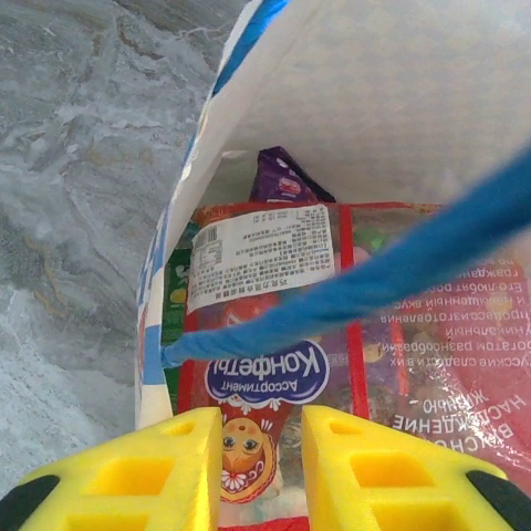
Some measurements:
Could you tell me the side and height adjustment to line the gripper up with the bag located at (415, 100)?

9.1 cm to the right, 5.1 cm up

What distance along the pointing axis separates the jaws from the purple packet located at (281, 177)?

~26.5 cm

What direction, left or right, puts the gripper in line with the red packet located at (425, 388)?

Right

Compute the distance along the gripper's forward axis from the finger tips to the red packet located at (425, 388).

~9.5 cm

Determine the left-right offset of the purple packet located at (281, 177) from the fingertips.

1.7 cm to the right

